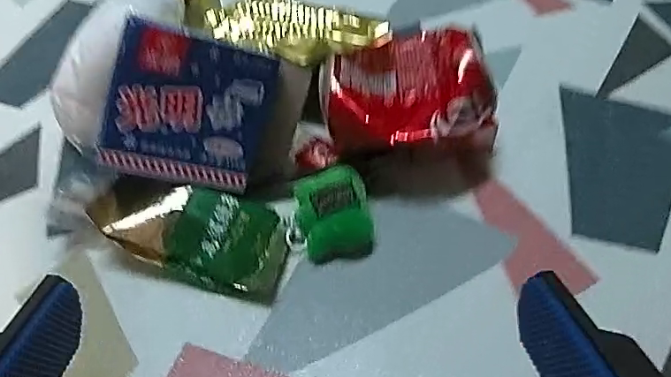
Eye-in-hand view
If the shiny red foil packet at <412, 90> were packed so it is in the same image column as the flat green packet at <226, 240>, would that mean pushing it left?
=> Yes
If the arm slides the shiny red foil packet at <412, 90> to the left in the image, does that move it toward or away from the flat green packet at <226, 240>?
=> Toward
